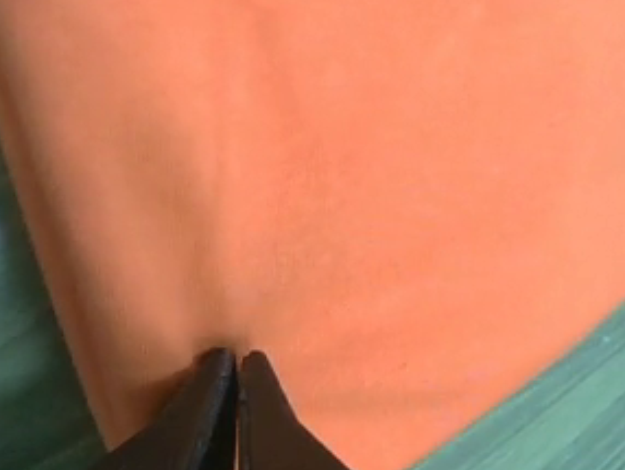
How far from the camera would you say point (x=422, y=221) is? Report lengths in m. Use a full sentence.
Relative to the camera, point (x=422, y=221) sits at a depth of 0.168 m.
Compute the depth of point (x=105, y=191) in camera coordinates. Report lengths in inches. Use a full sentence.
Point (x=105, y=191) sits 4.8 in from the camera.
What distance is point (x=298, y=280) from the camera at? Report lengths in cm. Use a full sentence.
The camera is separated from point (x=298, y=280) by 15.1 cm.
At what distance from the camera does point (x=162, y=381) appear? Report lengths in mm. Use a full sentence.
Point (x=162, y=381) appears at a camera distance of 137 mm.
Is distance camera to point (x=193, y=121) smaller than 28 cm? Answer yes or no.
yes
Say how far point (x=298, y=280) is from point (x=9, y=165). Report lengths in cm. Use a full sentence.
Measured point to point, point (x=298, y=280) and point (x=9, y=165) are 5.5 cm apart.
